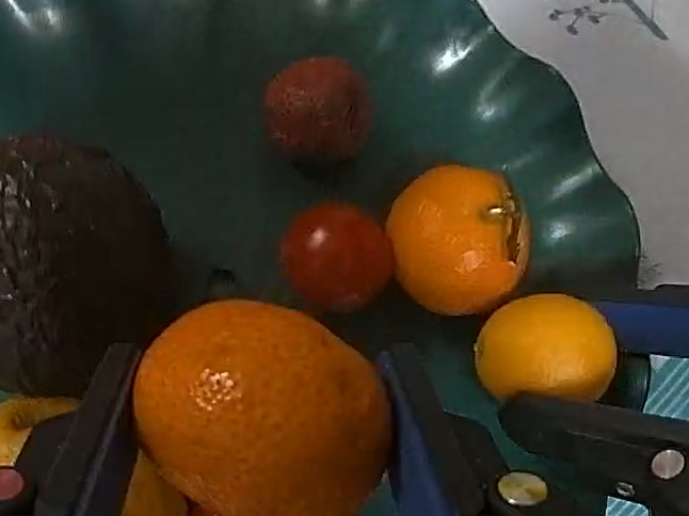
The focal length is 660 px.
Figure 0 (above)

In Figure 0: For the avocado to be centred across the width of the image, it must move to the right.
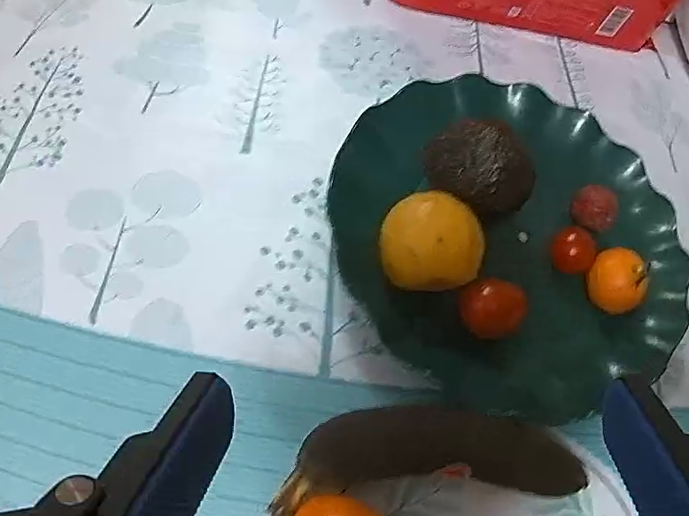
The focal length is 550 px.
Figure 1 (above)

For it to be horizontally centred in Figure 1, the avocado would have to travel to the left.
